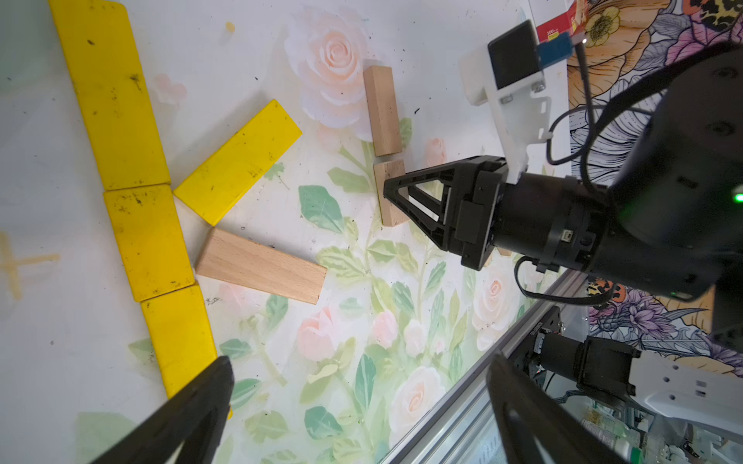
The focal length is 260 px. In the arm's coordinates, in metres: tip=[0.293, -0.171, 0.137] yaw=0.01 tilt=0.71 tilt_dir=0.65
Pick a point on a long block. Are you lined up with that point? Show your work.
Long block: at (148, 234)
Going straight down, the gripper lands at: (272, 289)
Offset right in the picture ≈ -0.069 m
Offset up in the picture ≈ 0.043 m
Picture right, in the arm's axes = (cos(yaw), sin(yaw)) = (cos(0.01), sin(0.01)) = (1.000, 0.010)
Picture up, in the arm's axes = (-sin(yaw), cos(yaw)) = (-0.010, 1.000)
Move = offset right × picture right + offset up × picture up = -0.069 × (1.000, 0.010) + 0.043 × (-0.010, 1.000) = (-0.069, 0.042) m
Target = tip + move = (0.293, -0.171) + (-0.069, 0.042) = (0.224, -0.129) m
Distance to move = √((-0.069)² + 0.042²) = 0.081 m
Lined up (within 0.02 m)? 0.081 ≥ 0.02, so no
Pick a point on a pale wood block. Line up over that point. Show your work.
Pale wood block: at (238, 261)
Going straight down, the gripper lands at: (272, 289)
Offset right in the picture ≈ -0.022 m
Offset up in the picture ≈ 0.022 m
Picture right, in the arm's axes = (cos(yaw), sin(yaw)) = (cos(0.01), sin(0.01)) = (1.000, 0.010)
Picture up, in the arm's axes = (-sin(yaw), cos(yaw)) = (-0.010, 1.000)
Move = offset right × picture right + offset up × picture up = -0.022 × (1.000, 0.010) + 0.022 × (-0.010, 1.000) = (-0.022, 0.022) m
Target = tip + move = (0.293, -0.171) + (-0.022, 0.022) = (0.271, -0.149) m
Distance to move = √((-0.022)² + 0.022²) = 0.031 m
Lined up to begin with (within 0.02 m)? 0.031 ≥ 0.02, so no
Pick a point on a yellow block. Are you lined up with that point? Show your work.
Yellow block: at (218, 184)
Going straight down, the gripper lands at: (272, 289)
Offset right in the picture ≈ -0.032 m
Offset up in the picture ≈ 0.070 m
Picture right, in the arm's axes = (cos(yaw), sin(yaw)) = (cos(0.01), sin(0.01)) = (1.000, 0.010)
Picture up, in the arm's axes = (-sin(yaw), cos(yaw)) = (-0.010, 1.000)
Move = offset right × picture right + offset up × picture up = -0.032 × (1.000, 0.010) + 0.070 × (-0.010, 1.000) = (-0.033, 0.070) m
Target = tip + move = (0.293, -0.171) + (-0.033, 0.070) = (0.260, -0.101) m
Distance to move = √((-0.033)² + 0.070²) = 0.077 m
Lined up (within 0.02 m)? 0.077 ≥ 0.02, so no
